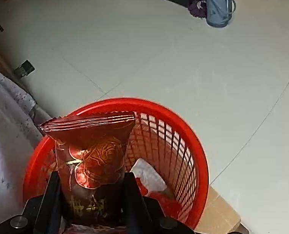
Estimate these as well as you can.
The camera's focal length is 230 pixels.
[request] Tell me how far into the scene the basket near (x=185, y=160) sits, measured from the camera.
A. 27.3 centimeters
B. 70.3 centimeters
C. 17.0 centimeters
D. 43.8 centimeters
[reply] A
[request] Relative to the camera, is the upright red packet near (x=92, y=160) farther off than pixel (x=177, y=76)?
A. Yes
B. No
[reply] B
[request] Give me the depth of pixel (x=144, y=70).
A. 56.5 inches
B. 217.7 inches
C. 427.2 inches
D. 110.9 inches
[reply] A
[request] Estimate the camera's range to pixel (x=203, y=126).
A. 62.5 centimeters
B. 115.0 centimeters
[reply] B
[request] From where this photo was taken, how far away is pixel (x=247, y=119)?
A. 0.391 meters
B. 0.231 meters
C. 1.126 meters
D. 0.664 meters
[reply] C
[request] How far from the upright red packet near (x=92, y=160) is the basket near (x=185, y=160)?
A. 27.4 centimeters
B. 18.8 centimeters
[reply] B
